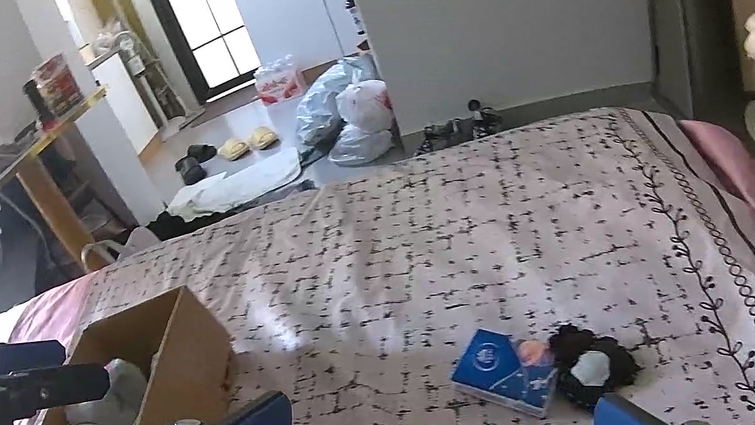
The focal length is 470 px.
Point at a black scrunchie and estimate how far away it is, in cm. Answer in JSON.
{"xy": [570, 342], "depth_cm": 33.5}
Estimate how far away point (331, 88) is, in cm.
160.8
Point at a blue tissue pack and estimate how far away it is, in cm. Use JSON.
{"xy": [507, 371], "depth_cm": 33.1}
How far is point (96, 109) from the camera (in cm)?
144.1
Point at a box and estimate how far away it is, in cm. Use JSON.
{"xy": [172, 328], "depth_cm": 34.5}
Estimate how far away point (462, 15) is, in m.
1.302
